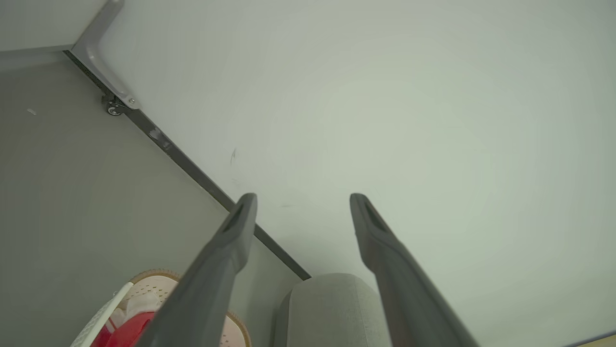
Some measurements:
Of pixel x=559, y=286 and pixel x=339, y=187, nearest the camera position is pixel x=339, y=187.
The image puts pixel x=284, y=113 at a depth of 72 centimetres.
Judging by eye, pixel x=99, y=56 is 60 centimetres from the camera.
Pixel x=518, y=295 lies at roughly 114 centimetres from the camera.
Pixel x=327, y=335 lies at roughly 60 centimetres from the camera.
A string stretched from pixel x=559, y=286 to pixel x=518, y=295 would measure 22 centimetres.
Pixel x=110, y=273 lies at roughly 47 centimetres from the camera.
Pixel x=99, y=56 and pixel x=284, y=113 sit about 53 centimetres from each other.
